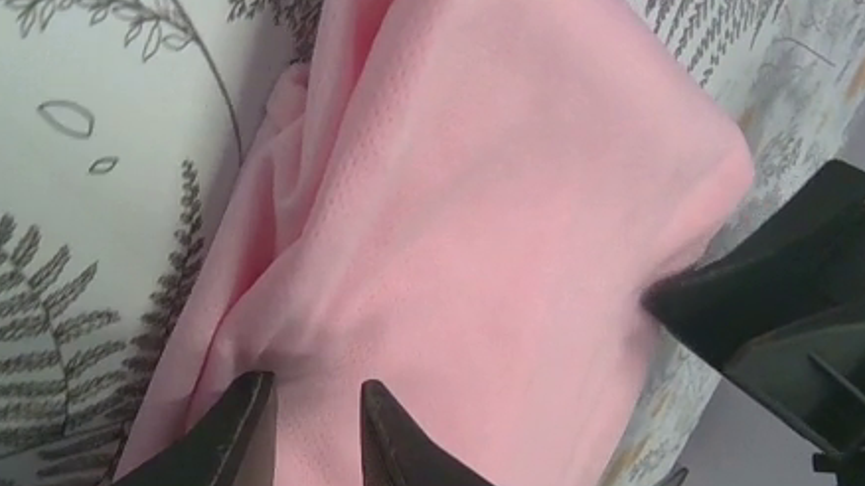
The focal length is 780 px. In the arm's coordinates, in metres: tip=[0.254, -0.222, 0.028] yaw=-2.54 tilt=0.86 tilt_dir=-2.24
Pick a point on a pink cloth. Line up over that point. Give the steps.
Pink cloth: pixel (488, 161)
Spot straight below the gripper: (304, 390)
Offset right in the image ≈ 0.048 m
Offset up in the image ≈ 0.033 m
Image right, in the arm's axes = (cos(yaw), sin(yaw)) = (cos(-2.54), sin(-2.54)) = (-0.824, -0.566)
Image up, in the arm's axes = (-sin(yaw), cos(yaw)) = (0.566, -0.824)
Move = offset right × image right + offset up × image up = 0.048 × (-0.824, -0.566) + 0.033 × (0.566, -0.824) = (-0.021, -0.054) m
Goal = tip + move = (0.254, -0.222) + (-0.021, -0.054) = (0.233, -0.276) m
Distance to move = √((-0.021)² + (-0.054)²) = 0.058 m
Lined up before the move (within 0.02 m)? 0.058 ≥ 0.02, so no
